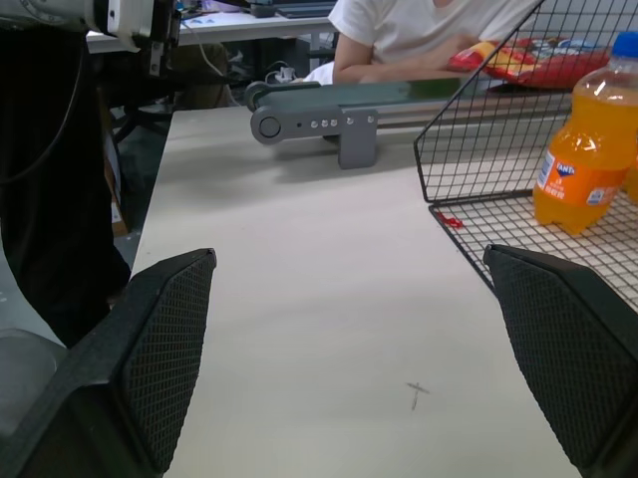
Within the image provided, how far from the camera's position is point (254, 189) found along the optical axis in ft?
1.420

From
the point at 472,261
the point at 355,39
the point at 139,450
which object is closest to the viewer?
the point at 139,450

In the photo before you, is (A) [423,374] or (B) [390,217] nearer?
(A) [423,374]

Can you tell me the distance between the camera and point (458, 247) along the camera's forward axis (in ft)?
1.137

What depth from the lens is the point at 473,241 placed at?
13.85 inches

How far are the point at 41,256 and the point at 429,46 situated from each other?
0.970m

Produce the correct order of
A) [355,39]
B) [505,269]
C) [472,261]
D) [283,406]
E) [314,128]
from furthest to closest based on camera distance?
[355,39]
[314,128]
[472,261]
[283,406]
[505,269]

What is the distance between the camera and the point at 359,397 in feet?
0.759

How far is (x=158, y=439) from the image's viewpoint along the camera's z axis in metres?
0.068

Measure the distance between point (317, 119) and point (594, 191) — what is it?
0.872 feet

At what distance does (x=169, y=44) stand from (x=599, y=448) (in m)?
0.408

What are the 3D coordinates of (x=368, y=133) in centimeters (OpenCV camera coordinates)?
(5.9, -11.9, 44.9)

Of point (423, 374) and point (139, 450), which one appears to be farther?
point (423, 374)

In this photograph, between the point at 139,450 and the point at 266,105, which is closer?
the point at 139,450

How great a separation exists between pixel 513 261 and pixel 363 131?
381 millimetres

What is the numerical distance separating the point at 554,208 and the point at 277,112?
281 millimetres

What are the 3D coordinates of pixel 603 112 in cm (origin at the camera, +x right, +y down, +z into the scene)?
(22.1, -9.7, 30.2)

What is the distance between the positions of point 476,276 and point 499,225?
0.085 meters

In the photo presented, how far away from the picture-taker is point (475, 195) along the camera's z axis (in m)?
0.413

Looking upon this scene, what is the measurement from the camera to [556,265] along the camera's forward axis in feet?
0.253

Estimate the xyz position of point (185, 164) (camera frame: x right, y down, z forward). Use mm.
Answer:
(-160, -90, 482)

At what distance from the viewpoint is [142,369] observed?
63 millimetres

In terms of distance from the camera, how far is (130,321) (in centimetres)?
6.6
